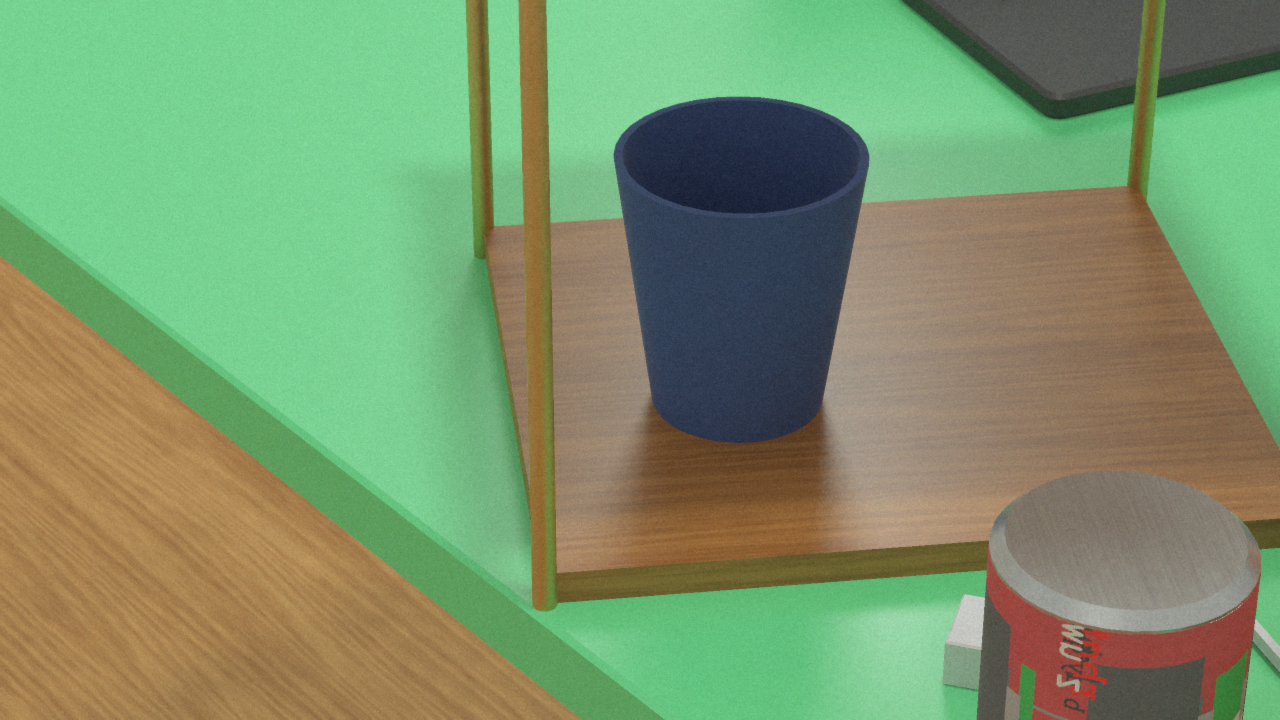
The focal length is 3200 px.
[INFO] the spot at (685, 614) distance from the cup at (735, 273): 4.4 in
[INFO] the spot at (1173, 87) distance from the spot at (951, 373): 10.3 in
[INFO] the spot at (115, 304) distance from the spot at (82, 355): 56.3 in
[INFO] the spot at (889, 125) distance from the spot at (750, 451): 10.5 in
